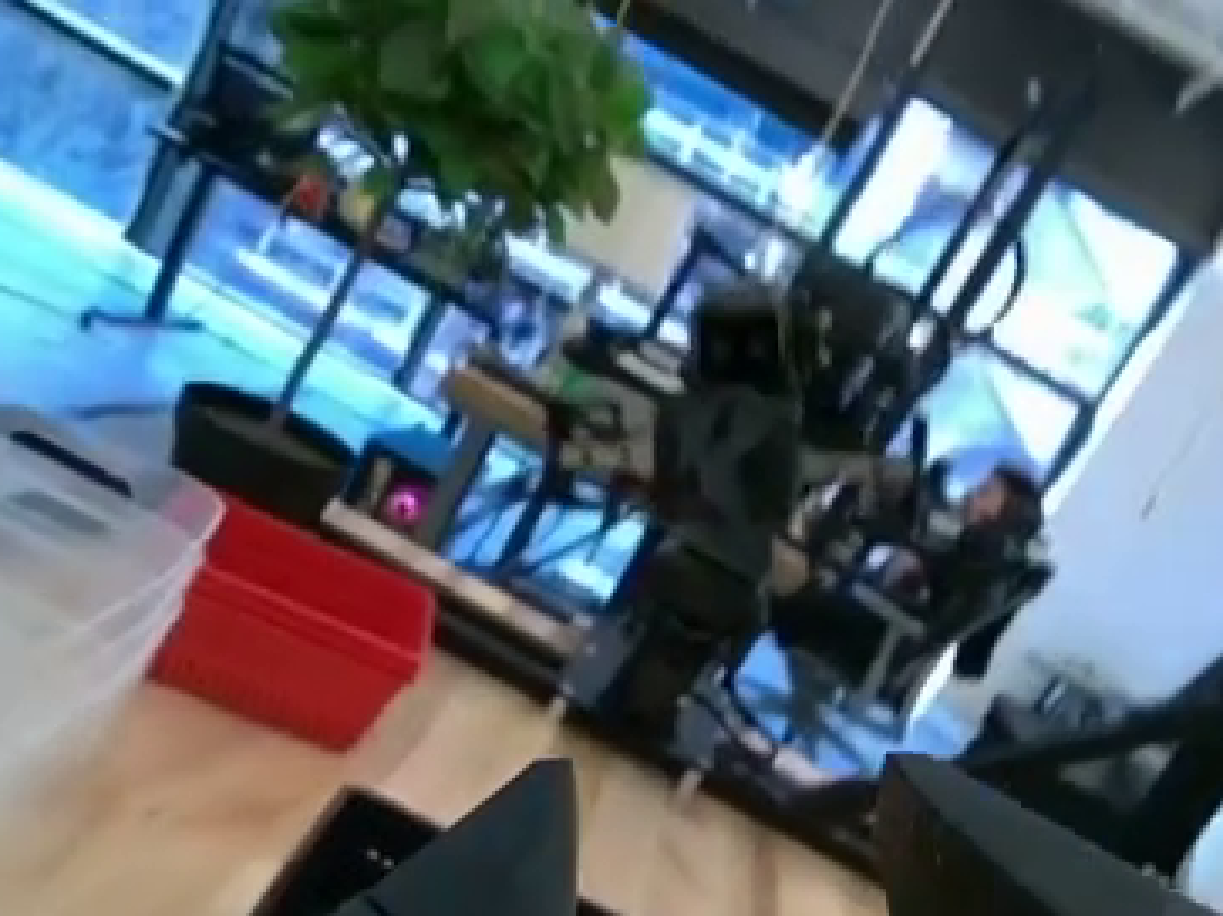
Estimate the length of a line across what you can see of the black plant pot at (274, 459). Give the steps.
Real size ≈ 10.8 cm
Edge pixels: (177, 411), (337, 491)
Apparent size = √((337 - 177)² + (491 - 411)²) = 179 px
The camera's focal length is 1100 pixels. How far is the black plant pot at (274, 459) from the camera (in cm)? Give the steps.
Distance = focal length · real size / apparent size = 1100 · 10.8 / 179 = 66.4 cm
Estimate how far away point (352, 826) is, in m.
0.427
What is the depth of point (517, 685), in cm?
79.6
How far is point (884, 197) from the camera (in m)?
4.244
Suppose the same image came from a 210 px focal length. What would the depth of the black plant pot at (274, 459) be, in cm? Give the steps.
Distance = focal length · real size / apparent size = 210 · 10.8 / 179 = 12.7 cm
